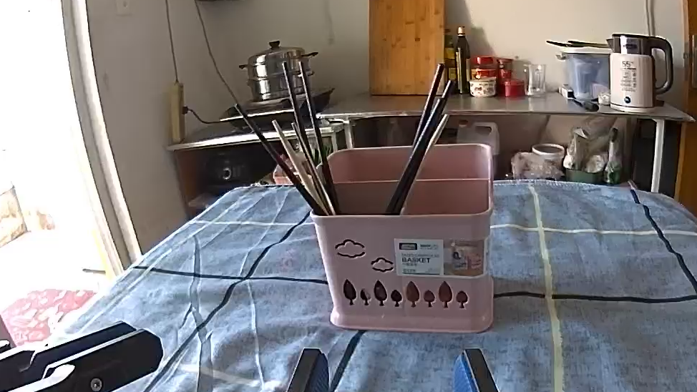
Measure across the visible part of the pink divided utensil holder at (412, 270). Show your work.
True size: about 13.9 cm
Edges: (318, 238), (489, 238)
Size in pixels = 489 - 318 = 171 px
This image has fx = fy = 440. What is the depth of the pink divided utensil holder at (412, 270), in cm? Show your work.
Distance = focal length * true size / size in pixels = 440 * 13.9 / 171 = 35.8 cm
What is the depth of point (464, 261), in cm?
34.7
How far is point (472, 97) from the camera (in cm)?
152.0
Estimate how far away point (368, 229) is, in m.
0.35
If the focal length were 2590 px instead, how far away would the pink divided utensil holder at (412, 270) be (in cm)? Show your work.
Distance = focal length * true size / size in pixels = 2590 * 13.9 / 171 = 210.5 cm
